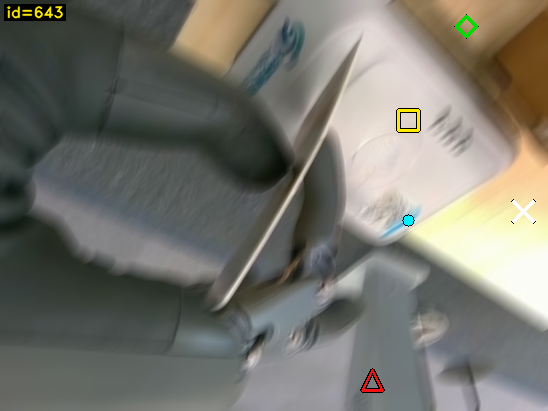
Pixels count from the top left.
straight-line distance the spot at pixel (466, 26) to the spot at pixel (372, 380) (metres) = 1.33
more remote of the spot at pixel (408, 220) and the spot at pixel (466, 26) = spot at pixel (408, 220)
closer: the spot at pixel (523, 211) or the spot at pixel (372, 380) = spot at pixel (523, 211)
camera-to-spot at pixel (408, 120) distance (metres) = 0.16
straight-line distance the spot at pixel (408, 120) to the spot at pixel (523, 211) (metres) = 0.14
